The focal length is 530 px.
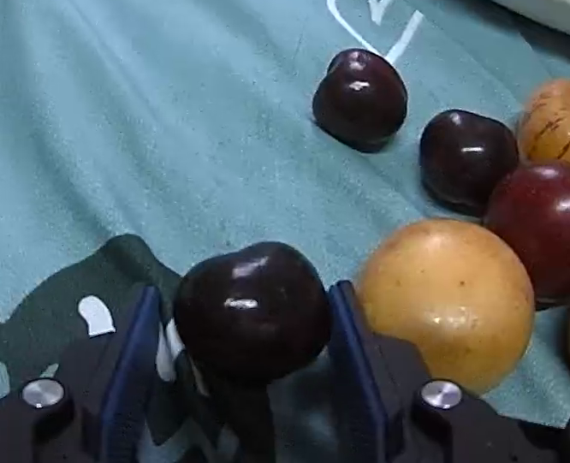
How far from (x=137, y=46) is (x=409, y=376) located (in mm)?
145

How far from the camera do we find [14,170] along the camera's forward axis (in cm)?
14.0

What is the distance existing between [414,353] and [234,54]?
0.414ft

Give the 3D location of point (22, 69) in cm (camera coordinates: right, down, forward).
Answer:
(-9.1, -5.5, 16.1)

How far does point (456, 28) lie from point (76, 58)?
15.5 centimetres

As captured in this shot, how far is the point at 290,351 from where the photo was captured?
111 mm

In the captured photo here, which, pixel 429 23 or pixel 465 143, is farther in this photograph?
pixel 429 23

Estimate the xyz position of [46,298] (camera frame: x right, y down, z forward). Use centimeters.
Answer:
(-6.0, 1.8, 12.3)

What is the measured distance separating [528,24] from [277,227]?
16.7cm

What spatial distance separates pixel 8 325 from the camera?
11.8 cm

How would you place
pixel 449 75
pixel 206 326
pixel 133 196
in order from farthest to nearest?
pixel 449 75
pixel 133 196
pixel 206 326

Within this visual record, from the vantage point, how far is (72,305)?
0.404ft

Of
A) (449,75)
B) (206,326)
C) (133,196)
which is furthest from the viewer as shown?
(449,75)

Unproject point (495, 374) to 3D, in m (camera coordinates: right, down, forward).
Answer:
(0.049, 0.034, 0.112)

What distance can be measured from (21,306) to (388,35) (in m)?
0.165

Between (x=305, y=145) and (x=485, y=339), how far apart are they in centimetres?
8.3

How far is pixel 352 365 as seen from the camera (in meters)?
0.098

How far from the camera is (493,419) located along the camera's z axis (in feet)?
0.250

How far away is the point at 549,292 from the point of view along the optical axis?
5.13 inches

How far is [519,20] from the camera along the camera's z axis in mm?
217

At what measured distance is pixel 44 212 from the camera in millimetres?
136

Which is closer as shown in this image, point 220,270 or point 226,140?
point 220,270
